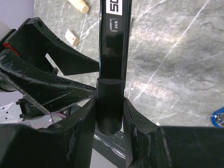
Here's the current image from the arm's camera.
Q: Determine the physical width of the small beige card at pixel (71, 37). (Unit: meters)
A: 0.038
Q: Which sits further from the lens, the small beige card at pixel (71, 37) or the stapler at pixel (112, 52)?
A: small beige card
